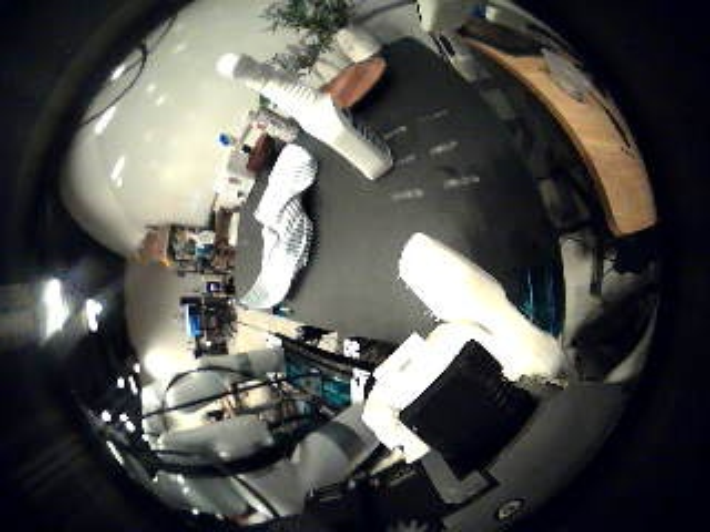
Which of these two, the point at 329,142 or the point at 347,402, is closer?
the point at 329,142

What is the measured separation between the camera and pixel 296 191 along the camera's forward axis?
13.89 inches

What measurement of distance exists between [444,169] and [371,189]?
12.5 cm

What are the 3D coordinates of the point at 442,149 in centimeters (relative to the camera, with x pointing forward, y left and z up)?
(19.6, -13.3, 16.6)

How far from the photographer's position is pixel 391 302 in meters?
0.234

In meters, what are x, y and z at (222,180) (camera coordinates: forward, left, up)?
(0.635, 0.635, 0.403)

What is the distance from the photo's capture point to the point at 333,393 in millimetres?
377

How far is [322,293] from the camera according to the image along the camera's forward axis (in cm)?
33.0

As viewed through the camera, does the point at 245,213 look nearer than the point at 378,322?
No

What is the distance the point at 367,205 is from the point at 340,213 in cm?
6.3

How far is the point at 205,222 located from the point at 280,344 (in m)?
2.069

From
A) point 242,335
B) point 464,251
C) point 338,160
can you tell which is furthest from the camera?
point 242,335

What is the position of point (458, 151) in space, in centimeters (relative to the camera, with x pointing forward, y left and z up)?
(18.1, -14.9, 15.6)

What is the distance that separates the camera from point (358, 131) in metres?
0.180

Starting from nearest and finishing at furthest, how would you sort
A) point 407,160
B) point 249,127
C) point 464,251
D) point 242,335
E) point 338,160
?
point 464,251, point 407,160, point 338,160, point 249,127, point 242,335

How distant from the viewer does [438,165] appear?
201mm

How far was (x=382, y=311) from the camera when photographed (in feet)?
0.794

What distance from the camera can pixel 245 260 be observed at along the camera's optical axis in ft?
2.288

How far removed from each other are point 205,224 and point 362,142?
2.442m

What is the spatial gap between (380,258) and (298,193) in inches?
9.65

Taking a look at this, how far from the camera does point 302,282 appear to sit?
37.8 cm

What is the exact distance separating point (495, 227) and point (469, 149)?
117 millimetres

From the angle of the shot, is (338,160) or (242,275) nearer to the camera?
(338,160)
